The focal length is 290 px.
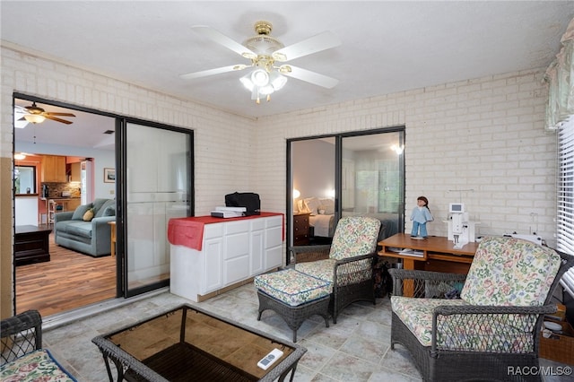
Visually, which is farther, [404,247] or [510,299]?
[404,247]

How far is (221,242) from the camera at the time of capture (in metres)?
3.47

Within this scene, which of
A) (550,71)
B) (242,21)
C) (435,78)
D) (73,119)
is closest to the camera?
(242,21)

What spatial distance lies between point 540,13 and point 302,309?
277 centimetres

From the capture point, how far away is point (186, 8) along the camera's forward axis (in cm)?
195

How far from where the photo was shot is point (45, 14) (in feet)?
6.63

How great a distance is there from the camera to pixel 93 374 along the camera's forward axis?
205 cm

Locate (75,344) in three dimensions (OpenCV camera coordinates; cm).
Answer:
(-176, 128, 241)

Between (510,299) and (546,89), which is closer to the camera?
(510,299)

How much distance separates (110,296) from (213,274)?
125 centimetres

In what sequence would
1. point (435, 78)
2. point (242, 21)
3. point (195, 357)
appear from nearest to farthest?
point (195, 357) → point (242, 21) → point (435, 78)

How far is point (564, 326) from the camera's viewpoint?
224 cm

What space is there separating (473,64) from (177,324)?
11.3 feet

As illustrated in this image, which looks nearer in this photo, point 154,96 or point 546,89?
point 546,89

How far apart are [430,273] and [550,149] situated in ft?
5.91

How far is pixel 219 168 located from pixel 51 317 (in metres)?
2.55

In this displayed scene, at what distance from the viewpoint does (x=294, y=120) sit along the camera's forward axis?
4.54m

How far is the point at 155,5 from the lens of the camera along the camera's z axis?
6.29 feet

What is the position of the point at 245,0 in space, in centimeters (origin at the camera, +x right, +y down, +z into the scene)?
(-27, -123, 187)

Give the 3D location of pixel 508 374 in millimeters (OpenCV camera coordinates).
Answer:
(1343, 1110, 1750)

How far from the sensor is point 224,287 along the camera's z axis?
3.63 m

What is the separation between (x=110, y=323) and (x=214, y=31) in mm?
2780

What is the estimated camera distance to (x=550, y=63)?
106 inches
